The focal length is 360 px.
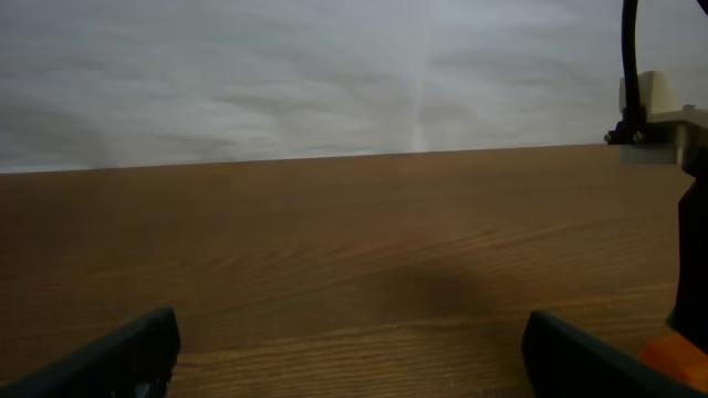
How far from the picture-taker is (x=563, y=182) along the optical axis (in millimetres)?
585

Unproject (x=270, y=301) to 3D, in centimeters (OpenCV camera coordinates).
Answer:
(-7.4, 9.7, 34.4)

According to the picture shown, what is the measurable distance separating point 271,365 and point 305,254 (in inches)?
5.56

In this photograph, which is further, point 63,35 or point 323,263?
point 63,35

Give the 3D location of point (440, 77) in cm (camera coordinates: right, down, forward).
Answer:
(16.0, -21.0, 61.3)

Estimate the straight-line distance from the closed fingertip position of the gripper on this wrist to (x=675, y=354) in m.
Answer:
0.232

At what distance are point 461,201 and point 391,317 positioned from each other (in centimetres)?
25.2

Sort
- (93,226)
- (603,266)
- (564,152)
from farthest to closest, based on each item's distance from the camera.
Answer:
(564,152) → (93,226) → (603,266)

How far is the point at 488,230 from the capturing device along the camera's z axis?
1.502 ft

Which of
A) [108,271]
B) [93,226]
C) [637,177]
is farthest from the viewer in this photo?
[637,177]

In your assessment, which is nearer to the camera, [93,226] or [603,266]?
[603,266]

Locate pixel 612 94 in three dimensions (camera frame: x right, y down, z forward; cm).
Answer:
(51.3, -20.5, 68.7)

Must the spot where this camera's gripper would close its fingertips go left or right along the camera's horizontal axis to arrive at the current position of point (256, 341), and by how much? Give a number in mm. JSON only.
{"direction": "left", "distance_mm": 78}

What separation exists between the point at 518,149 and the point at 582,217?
251 mm

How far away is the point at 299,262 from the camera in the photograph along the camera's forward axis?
0.394 m

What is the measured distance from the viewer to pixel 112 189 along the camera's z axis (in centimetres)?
52.4

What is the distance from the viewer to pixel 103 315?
1.057ft

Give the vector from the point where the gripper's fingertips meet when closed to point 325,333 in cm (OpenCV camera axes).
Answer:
(-1.9, 8.1, 21.5)

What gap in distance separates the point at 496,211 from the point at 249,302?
34.8 cm

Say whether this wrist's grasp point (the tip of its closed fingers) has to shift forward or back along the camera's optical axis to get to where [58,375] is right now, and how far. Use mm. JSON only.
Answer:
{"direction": "back", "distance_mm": 32}

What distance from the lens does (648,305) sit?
349 millimetres

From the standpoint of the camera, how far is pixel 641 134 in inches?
8.28

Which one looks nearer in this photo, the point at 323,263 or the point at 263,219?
the point at 323,263

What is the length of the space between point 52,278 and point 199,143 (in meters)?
0.296

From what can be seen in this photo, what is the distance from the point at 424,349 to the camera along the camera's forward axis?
0.299 metres

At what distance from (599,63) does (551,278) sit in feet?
1.612

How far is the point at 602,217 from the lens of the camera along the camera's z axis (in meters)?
0.494
